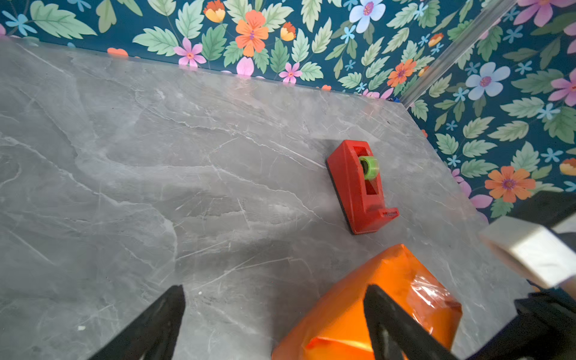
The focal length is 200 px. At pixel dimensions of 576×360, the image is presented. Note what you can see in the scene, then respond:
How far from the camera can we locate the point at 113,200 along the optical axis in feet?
0.843

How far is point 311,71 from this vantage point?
532 millimetres

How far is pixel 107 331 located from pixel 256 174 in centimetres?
24.8

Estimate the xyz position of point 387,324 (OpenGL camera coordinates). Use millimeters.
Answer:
(41, -51, -76)

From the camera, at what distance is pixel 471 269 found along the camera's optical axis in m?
0.416

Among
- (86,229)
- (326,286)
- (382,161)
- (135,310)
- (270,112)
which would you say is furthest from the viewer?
(382,161)

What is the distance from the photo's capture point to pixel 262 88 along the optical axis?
47.4 centimetres

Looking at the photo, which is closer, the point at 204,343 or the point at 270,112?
the point at 204,343

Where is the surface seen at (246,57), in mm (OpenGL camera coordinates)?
(-75, 267, -466)

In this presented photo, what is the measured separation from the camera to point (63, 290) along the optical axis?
202 mm

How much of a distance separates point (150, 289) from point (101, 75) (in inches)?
13.70

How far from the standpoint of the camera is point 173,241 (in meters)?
0.256

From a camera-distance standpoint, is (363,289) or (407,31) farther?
(407,31)

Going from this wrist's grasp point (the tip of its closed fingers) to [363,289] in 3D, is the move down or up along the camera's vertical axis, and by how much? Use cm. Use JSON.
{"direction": "down", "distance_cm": 3.6}

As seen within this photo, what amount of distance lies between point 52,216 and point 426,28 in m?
0.814

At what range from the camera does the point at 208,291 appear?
243 mm

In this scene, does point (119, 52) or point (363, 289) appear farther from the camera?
point (119, 52)

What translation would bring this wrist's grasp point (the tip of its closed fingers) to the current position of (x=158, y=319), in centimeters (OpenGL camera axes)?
(-4.4, 0.2, 2.1)

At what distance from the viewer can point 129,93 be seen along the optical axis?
344 mm

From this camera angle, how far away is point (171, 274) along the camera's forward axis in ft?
0.783

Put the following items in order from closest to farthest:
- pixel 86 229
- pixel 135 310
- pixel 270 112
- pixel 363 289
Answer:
1. pixel 363 289
2. pixel 135 310
3. pixel 86 229
4. pixel 270 112

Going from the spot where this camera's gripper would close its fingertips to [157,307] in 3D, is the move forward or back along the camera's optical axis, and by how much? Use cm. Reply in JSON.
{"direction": "back", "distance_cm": 1.8}

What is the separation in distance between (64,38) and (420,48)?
2.696 feet

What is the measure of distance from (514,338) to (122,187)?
402 millimetres

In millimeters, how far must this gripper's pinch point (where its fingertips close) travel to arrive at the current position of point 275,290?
194

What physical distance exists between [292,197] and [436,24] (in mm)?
584

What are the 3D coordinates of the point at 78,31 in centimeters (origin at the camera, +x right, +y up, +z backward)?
(-36.2, 25.4, -36.3)
